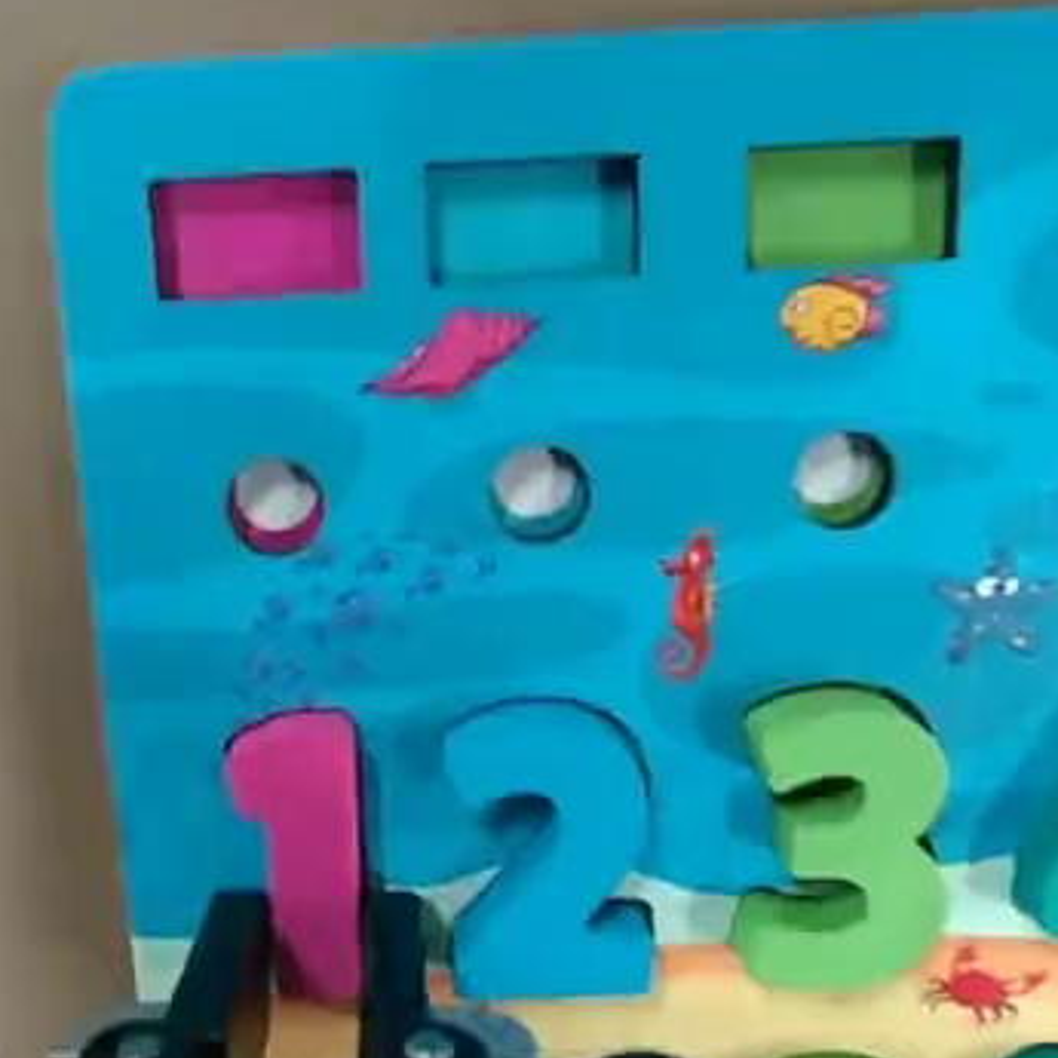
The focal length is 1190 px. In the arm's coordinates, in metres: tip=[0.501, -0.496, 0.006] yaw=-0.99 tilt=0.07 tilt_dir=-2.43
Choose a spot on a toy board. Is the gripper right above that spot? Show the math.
Toy board: at (725, 507)
Spot straight below the gripper: (322, 954)
Offset right in the picture ≈ 0.051 m
Offset up in the picture ≈ 0.059 m
Picture right, in the arm's axes = (cos(yaw), sin(yaw)) = (cos(-0.99), sin(-0.99)) = (0.549, -0.836)
Picture up, in the arm's axes = (-sin(yaw), cos(yaw)) = (0.836, 0.549)
Move = offset right × picture right + offset up × picture up = 0.051 × (0.549, -0.836) + 0.059 × (0.836, 0.549) = (0.077, -0.010) m
New position = tip + move = (0.501, -0.496) + (0.077, -0.010) = (0.578, -0.506) m
Length of the move = √(0.077² + (-0.010)²) = 0.078 m
Lined up (within 0.02 m)? 0.078 ≥ 0.02, so no
